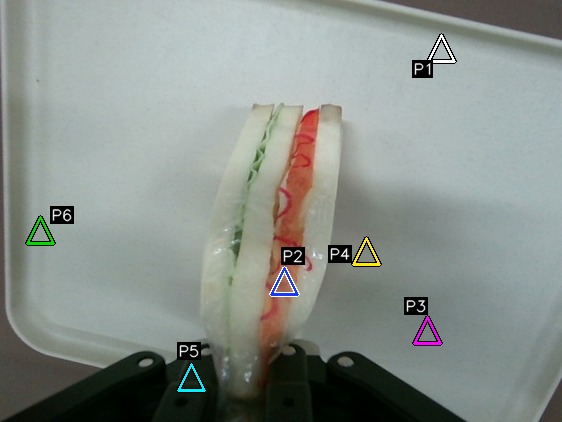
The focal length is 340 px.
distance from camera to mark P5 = 10.3 cm.
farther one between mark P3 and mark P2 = Mark P3.
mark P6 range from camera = 23.5 cm.
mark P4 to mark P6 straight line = 22.3 cm.
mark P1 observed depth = 18.6 cm.
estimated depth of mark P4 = 21.9 cm.
